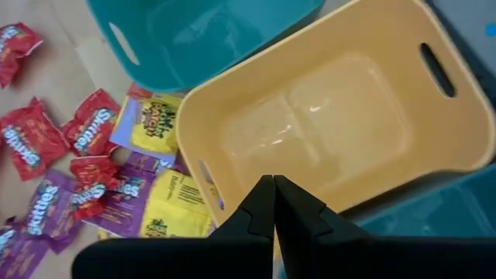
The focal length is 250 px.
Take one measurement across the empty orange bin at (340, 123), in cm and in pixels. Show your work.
Actual span ≈ 21.1 cm
Opposite edges: (184, 157), (468, 68)
Span in the image = √((468 - 184)² + (157 - 68)²) = 298 px
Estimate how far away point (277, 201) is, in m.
0.085
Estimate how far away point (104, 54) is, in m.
0.297
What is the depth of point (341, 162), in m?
0.250
